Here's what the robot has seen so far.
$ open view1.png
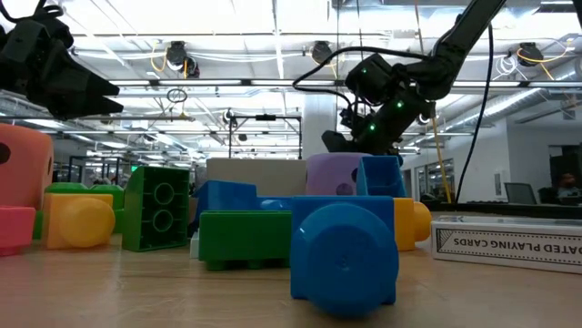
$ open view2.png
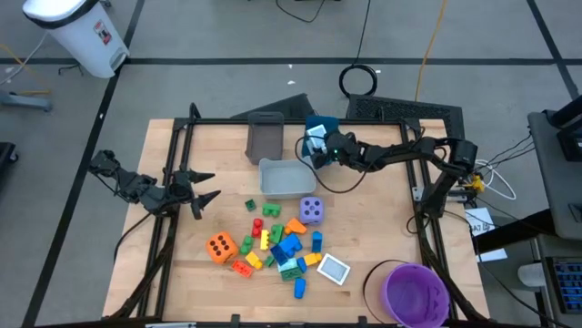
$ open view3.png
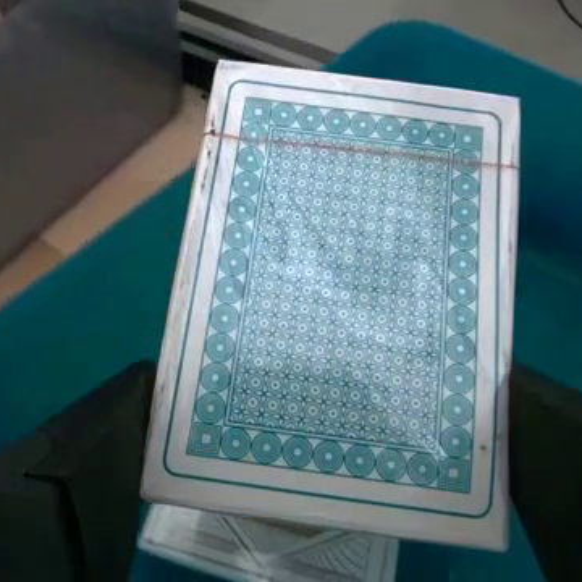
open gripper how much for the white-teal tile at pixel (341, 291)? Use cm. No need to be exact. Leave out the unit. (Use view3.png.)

6

